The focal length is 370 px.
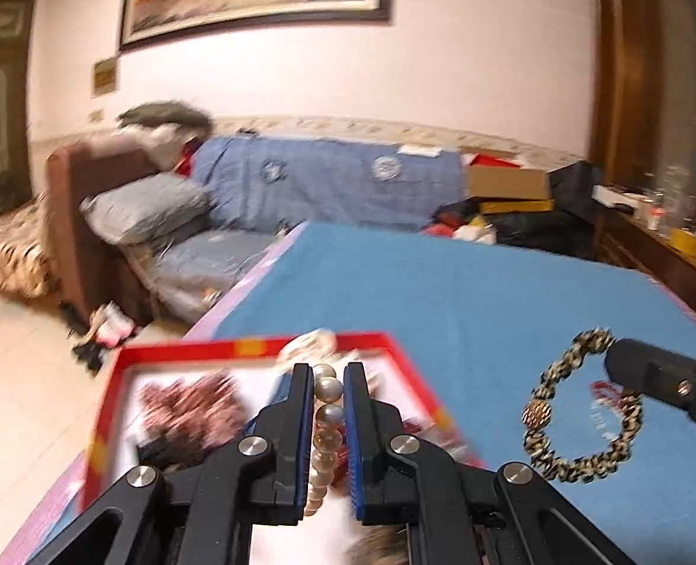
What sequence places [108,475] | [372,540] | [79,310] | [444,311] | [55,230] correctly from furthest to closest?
[79,310], [55,230], [444,311], [108,475], [372,540]

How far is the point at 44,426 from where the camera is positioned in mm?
973

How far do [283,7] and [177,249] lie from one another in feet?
4.958

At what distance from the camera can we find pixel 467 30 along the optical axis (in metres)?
1.536

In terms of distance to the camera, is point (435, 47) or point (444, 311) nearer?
point (444, 311)

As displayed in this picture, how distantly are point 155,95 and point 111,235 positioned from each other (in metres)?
1.317

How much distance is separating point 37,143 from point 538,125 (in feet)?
13.423

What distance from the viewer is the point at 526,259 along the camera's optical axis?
70.2 cm

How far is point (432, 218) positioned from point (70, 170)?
1.647 meters

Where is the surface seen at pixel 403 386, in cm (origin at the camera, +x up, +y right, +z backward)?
(-9.7, 5.3, -33.0)

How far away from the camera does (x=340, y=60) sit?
5.756 feet

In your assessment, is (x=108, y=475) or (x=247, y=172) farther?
(x=247, y=172)

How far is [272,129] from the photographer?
1.984 meters

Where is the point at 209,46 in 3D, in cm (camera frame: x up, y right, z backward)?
(148.3, -84.6, -182.1)

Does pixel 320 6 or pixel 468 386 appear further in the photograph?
pixel 320 6

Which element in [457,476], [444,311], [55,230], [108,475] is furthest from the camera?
[55,230]

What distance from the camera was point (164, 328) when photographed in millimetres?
1616

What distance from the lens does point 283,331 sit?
0.415 meters

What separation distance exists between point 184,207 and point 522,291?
1.561 metres

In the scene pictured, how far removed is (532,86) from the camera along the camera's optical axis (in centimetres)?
158.3

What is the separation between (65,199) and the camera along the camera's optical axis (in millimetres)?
1244

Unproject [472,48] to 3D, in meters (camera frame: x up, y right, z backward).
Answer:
(1.237, 0.681, -1.577)

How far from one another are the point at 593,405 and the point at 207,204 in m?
1.870
